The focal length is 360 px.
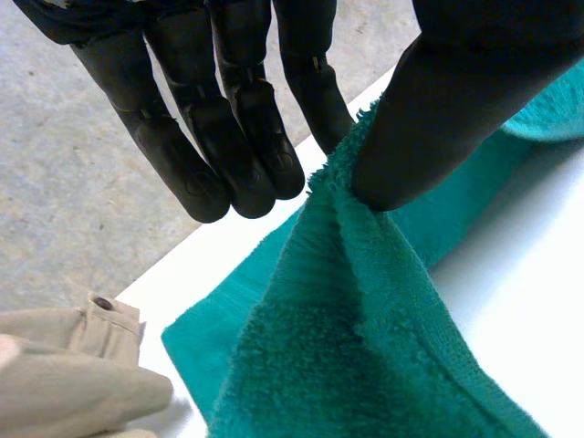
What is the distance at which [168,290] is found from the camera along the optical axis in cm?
45.4

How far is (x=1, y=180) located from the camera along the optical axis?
48.1cm

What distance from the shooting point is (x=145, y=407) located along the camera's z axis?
0.211 metres

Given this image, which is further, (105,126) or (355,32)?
(355,32)

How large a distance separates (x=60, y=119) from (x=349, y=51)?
539mm

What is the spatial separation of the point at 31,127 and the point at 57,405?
0.454m

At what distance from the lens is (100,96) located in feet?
1.715

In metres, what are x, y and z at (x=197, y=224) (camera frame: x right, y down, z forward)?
(-0.165, 0.003, 0.622)

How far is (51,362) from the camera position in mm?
183

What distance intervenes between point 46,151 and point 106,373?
0.428 meters

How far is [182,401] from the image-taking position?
0.257 m

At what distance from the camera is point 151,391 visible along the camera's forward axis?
0.216 m

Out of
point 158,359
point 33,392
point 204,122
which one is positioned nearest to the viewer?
point 204,122

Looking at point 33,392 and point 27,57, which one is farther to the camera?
point 27,57

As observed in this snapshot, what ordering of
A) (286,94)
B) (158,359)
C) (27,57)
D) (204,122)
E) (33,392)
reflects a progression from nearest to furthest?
(204,122)
(33,392)
(158,359)
(27,57)
(286,94)

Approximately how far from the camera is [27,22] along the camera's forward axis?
47.2 centimetres

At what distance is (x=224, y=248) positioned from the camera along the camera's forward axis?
46.5 cm

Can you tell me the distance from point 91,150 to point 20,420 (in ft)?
1.470

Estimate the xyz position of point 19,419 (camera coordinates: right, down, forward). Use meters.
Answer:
(-0.125, 0.091, 0.163)

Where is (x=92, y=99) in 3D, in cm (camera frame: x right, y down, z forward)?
(-29.2, -18.0, 51.8)

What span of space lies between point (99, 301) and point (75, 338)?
2.01 inches

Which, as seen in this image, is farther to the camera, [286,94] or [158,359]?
[286,94]

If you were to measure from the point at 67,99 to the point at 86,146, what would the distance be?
0.068 m
